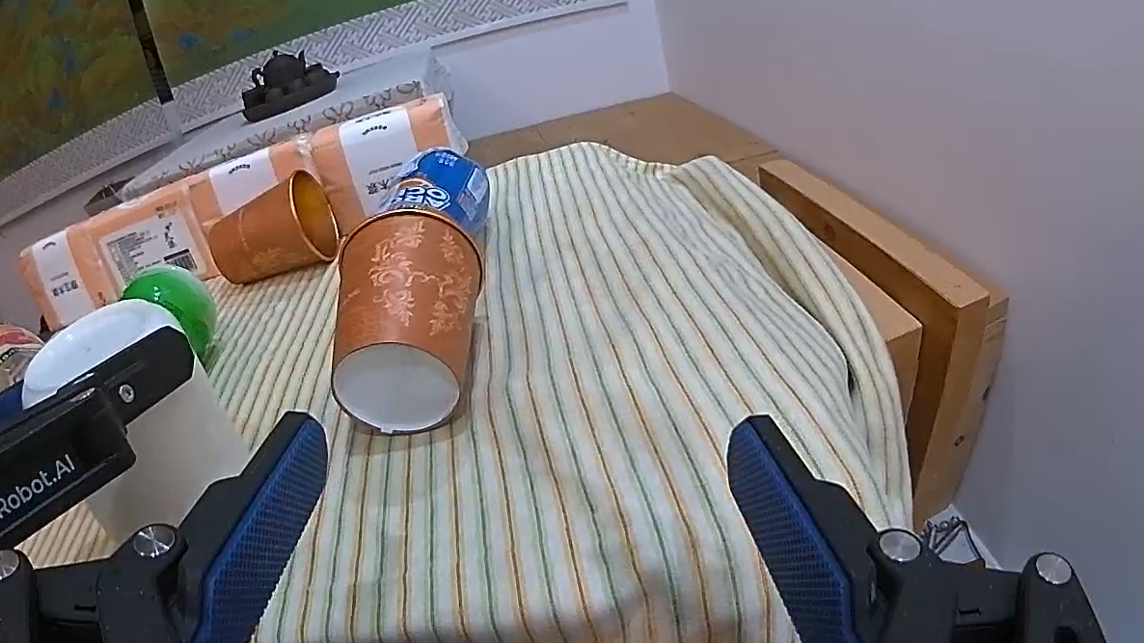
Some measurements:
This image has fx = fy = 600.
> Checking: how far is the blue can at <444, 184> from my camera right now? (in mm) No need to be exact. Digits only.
354
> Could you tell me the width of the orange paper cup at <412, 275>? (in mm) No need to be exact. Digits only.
58
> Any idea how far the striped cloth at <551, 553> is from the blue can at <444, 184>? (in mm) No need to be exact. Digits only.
233
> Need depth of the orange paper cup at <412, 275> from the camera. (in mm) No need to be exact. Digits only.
251
